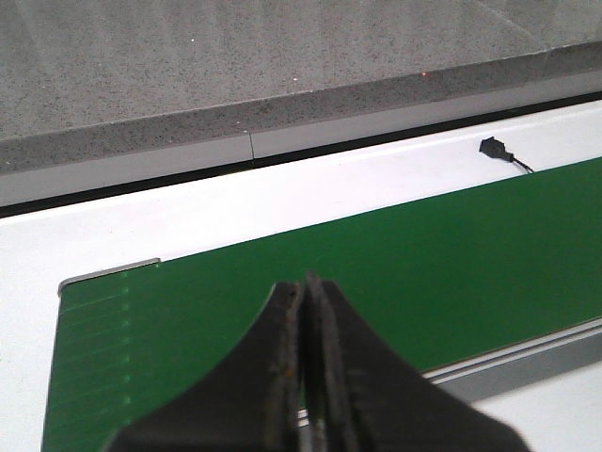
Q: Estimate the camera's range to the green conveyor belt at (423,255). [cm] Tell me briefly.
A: The green conveyor belt at (423,255) is at a depth of 36.6 cm.
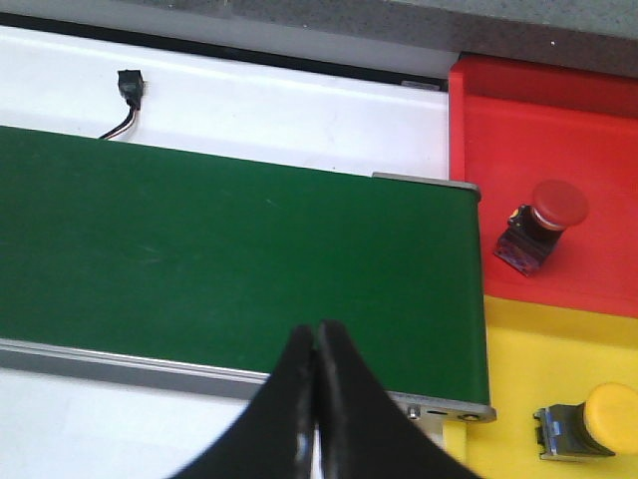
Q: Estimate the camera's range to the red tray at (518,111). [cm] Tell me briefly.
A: The red tray at (518,111) is at a depth of 48.9 cm.
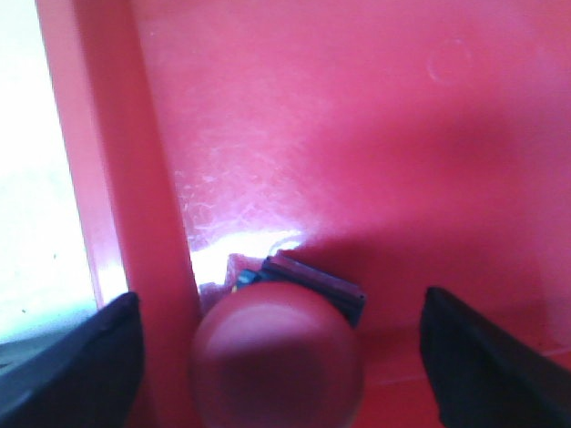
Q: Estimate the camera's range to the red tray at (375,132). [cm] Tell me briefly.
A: The red tray at (375,132) is at a depth of 17.3 cm.
